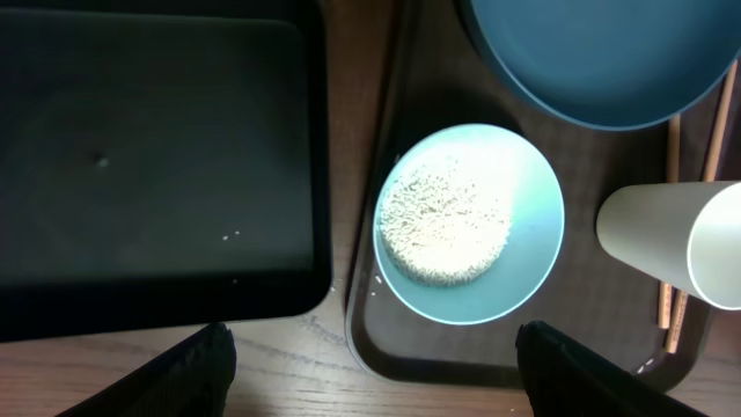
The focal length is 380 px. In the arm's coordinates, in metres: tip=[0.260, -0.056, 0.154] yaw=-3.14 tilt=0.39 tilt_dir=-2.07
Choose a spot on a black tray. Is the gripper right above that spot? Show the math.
Black tray: pixel (166, 181)
Spot straight below the gripper: (327, 237)
Gap right in the image ≈ -0.098 m
Gap up in the image ≈ 0.033 m
Image right, in the arm's axes = (cos(yaw), sin(yaw)) = (cos(-3.14), sin(-3.14)) = (-1.000, -0.002)
Image up, in the arm's axes = (-sin(yaw), cos(yaw)) = (0.002, -1.000)
Move = gap right × image right + gap up × image up = -0.098 × (-1.000, -0.002) + 0.033 × (0.002, -1.000) = (0.098, -0.033) m
Target = tip + move = (0.260, -0.056) + (0.098, -0.033) = (0.358, -0.089) m
Length of the move = √(0.098² + (-0.033)²) = 0.103 m
Lined up (within 0.02 m)? 0.103 ≥ 0.02, so no
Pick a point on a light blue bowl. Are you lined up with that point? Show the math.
Light blue bowl: pixel (471, 302)
Spot straight below the gripper: (327, 237)
Gap right in the image ≈ 0.095 m
Gap up in the image ≈ -0.044 m
Image right, in the arm's axes = (cos(yaw), sin(yaw)) = (cos(-3.14), sin(-3.14)) = (-1.000, -0.002)
Image up, in the arm's axes = (-sin(yaw), cos(yaw)) = (0.002, -1.000)
Move = gap right × image right + gap up × image up = 0.095 × (-1.000, -0.002) + (-0.044) × (0.002, -1.000) = (-0.095, 0.044) m
Target = tip + move = (0.260, -0.056) + (-0.095, 0.044) = (0.165, -0.012) m
Length of the move = √((-0.095)² + 0.044²) = 0.105 m
Lined up (within 0.02 m)? 0.105 ≥ 0.02, so no
